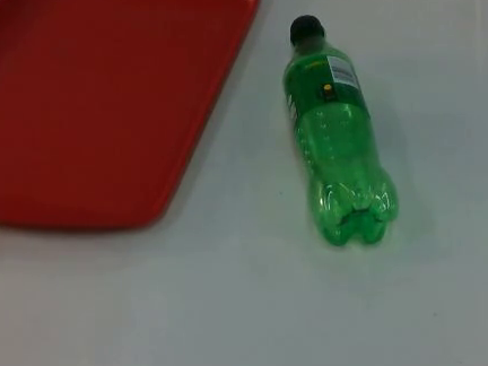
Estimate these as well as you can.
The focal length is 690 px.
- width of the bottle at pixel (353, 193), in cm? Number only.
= 5.6
